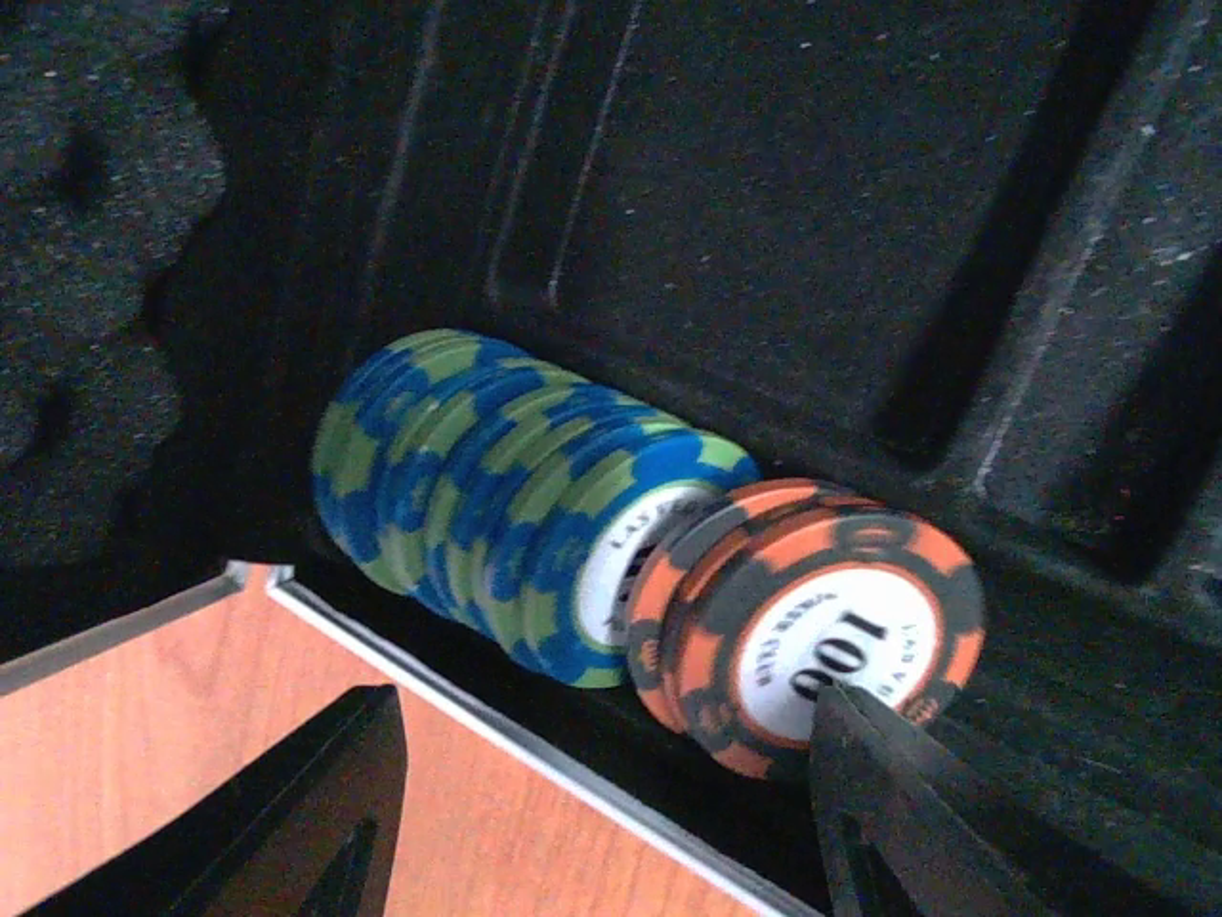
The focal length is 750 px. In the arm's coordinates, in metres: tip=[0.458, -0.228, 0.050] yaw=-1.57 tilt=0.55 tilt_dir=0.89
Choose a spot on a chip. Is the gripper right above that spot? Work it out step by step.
Chip: pixel (863, 597)
Going straight down, the gripper lands at: (640, 701)
Gap right in the image ≈ 0.029 m
Gap up in the image ≈ 0.019 m
Image right, in the arm's axes = (cos(yaw), sin(yaw)) = (cos(-1.57), sin(-1.57)) = (0.001, -1.000)
Image up, in the arm's axes = (-sin(yaw), cos(yaw)) = (1.000, 0.001)
Move = gap right × image right + gap up × image up = 0.029 × (0.001, -1.000) + 0.019 × (1.000, 0.001) = (0.019, -0.029) m
Goal = tip + move = (0.458, -0.228) + (0.019, -0.029) = (0.477, -0.257) m
Length of the move = √(0.019² + (-0.029)²) = 0.035 m
Lined up (within 0.02 m)? 0.035 ≥ 0.02, so no
